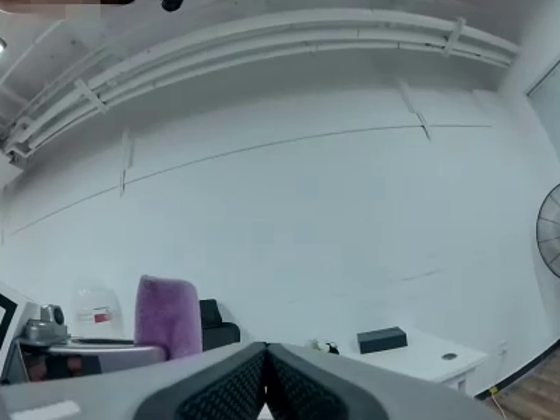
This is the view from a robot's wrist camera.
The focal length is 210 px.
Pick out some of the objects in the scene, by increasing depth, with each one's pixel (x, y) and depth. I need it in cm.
purple chair: [166, 310]; 17.7 cm
dark gray box: [391, 338]; 91.8 cm
black office chair: [217, 334]; 114.7 cm

